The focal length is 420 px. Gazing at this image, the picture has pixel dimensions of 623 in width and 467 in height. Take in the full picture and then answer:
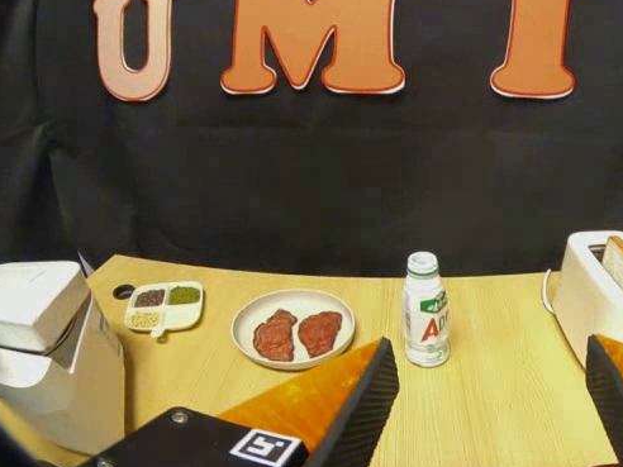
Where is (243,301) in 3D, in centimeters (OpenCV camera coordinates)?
(-13.7, 14.6, 76.4)

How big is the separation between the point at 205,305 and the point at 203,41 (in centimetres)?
55.1

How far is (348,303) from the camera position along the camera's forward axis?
0.725 meters

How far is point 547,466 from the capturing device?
12.92 inches

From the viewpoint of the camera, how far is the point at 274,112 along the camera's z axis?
725 mm

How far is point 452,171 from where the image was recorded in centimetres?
69.1

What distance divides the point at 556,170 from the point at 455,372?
45.8cm

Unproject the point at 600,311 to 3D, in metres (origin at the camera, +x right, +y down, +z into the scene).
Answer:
(0.325, 0.123, 0.385)

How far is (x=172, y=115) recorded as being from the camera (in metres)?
0.788

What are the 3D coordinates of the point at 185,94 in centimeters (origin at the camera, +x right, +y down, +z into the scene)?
(-27.8, -28.8, 75.7)

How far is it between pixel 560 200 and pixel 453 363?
16.44 inches

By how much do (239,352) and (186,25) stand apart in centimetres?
66.0

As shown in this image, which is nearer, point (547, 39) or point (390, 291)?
point (547, 39)

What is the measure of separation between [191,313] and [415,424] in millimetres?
441

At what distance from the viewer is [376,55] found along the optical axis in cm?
62.5

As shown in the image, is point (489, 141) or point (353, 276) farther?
point (353, 276)

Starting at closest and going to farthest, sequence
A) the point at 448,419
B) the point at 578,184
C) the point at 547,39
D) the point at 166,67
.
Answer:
the point at 448,419, the point at 547,39, the point at 578,184, the point at 166,67

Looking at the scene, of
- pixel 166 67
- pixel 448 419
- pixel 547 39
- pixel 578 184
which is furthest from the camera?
pixel 166 67

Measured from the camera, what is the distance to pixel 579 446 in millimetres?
336

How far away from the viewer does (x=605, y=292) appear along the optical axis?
37.2 cm

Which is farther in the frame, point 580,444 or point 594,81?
point 594,81

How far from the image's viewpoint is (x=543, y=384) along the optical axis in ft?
1.463

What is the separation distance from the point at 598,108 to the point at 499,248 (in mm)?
371
